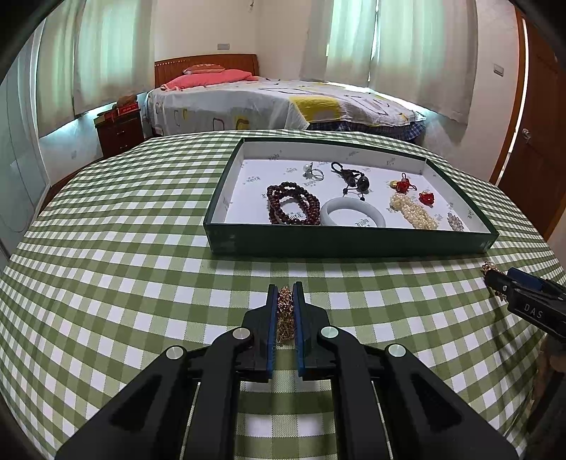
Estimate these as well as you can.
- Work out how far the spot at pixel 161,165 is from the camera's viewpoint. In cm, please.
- Roughly 31.2 cm from the viewpoint.
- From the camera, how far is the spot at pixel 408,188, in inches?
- 11.5 in or so.
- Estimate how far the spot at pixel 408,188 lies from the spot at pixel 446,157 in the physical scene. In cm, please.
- Estimated: 162.8 cm.
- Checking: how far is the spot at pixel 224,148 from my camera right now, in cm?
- Roughly 36.5 cm.
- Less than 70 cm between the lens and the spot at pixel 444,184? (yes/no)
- yes
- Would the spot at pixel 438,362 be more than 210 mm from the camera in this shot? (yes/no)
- no
